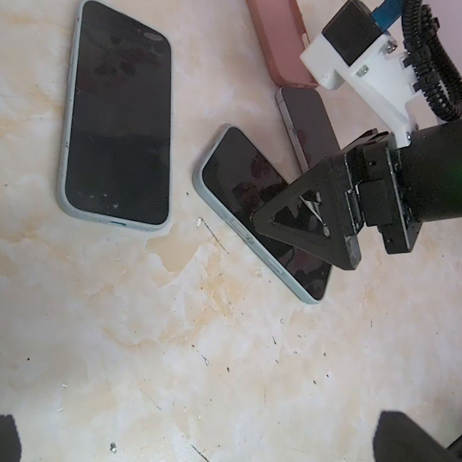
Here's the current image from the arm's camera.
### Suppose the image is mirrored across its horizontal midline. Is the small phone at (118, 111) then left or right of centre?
left

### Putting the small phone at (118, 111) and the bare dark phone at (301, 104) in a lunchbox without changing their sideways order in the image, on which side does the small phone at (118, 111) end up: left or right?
left

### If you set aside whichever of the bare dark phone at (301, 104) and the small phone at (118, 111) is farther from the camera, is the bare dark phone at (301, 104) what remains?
no

